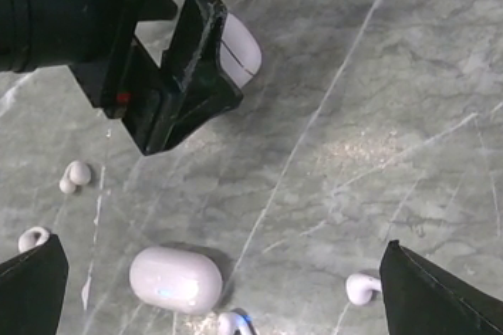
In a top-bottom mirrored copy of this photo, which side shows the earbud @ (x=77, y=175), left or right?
Left
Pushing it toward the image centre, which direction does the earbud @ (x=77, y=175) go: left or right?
Right
